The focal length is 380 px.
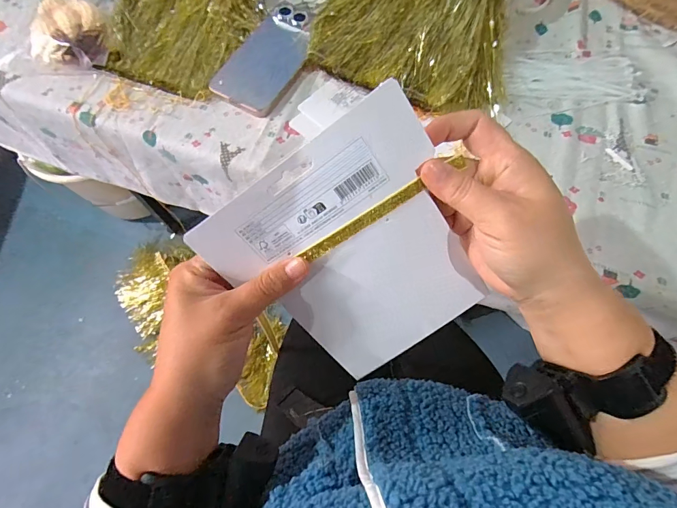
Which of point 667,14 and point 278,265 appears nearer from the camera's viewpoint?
point 278,265

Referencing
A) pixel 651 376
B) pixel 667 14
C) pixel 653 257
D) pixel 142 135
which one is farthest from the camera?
pixel 667 14

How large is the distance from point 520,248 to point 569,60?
351 mm

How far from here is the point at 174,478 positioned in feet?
0.810

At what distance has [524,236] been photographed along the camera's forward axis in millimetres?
221

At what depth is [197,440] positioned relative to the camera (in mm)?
255

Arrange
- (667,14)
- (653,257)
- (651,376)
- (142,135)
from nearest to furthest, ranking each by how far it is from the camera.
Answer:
1. (651,376)
2. (653,257)
3. (142,135)
4. (667,14)

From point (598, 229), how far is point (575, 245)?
6.48 inches

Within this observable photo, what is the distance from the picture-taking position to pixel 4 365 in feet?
3.509

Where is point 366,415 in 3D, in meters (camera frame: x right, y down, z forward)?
(0.021, 0.124, 0.293)

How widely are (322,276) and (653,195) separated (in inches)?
13.47

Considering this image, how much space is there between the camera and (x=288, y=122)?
16.06 inches

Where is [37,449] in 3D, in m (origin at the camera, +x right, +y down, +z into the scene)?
(-0.817, 0.529, 1.038)

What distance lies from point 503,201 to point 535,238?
0.028 m

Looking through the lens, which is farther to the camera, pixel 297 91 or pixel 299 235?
pixel 297 91

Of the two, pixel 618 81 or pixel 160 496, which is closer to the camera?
pixel 160 496

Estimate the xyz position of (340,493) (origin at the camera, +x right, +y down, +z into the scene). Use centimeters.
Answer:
(0.1, 13.4, 21.4)

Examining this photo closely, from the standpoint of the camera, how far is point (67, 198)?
113.3 cm

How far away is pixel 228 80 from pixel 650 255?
0.451 m

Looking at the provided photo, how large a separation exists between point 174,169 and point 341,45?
23.8 cm

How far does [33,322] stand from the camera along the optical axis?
109.8 cm

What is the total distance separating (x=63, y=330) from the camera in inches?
43.12

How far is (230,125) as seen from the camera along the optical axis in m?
0.408
